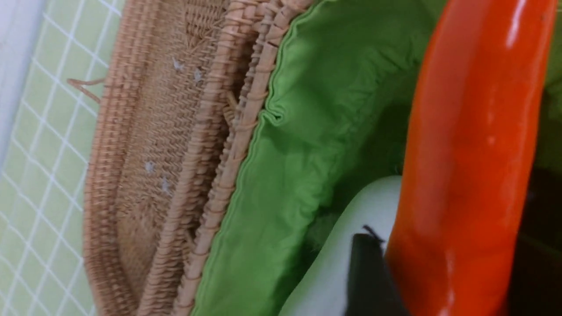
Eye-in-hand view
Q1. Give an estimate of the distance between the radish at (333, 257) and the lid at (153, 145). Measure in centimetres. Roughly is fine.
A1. Close to 16 cm.

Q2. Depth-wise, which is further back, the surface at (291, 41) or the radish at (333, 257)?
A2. The farther one is the radish at (333, 257).

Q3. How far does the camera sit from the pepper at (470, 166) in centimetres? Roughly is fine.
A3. Approximately 8 cm.

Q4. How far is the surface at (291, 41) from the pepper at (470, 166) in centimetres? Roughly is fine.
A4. Close to 9 cm.

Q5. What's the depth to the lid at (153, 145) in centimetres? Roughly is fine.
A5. Roughly 29 cm.

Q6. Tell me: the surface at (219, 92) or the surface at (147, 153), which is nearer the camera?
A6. The surface at (219, 92) is in front.

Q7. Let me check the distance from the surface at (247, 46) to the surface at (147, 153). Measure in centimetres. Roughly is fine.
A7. My estimate is 15 cm.

